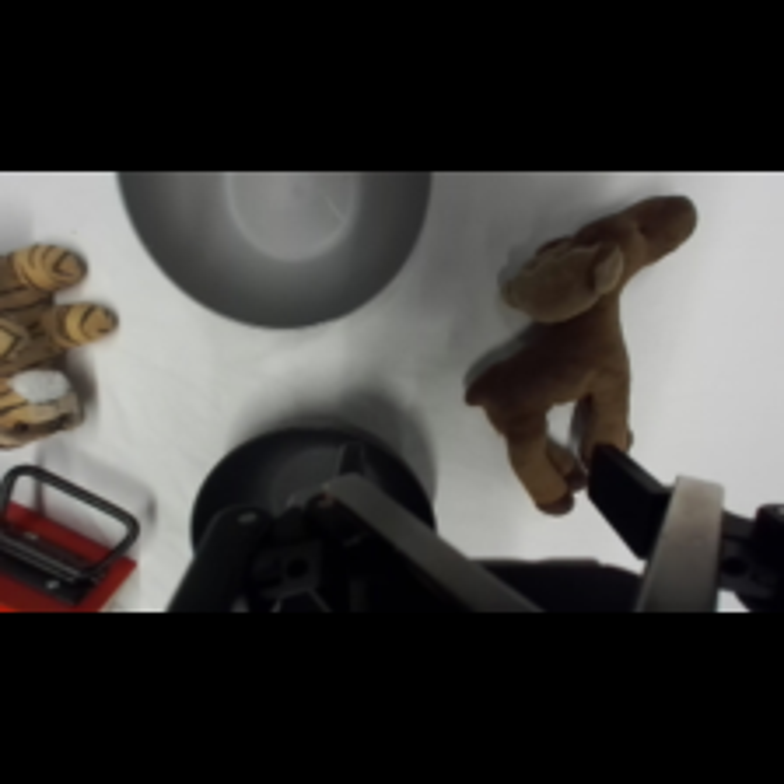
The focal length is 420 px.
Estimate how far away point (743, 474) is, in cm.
35.1
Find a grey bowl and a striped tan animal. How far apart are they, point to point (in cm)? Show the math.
Grey bowl: at (264, 250), depth ≈ 29.9 cm
Striped tan animal: at (36, 400), depth ≈ 28.1 cm
Offset across the image ≈ 18.1 cm
Depth offset = 29.9 - 28.1 = 1.8 cm
Straight-line distance = √(offset across the image² + depth offset²) = √(18.1² + 1.8²) = 18.2 cm
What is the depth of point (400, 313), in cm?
31.7
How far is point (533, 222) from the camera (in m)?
0.301
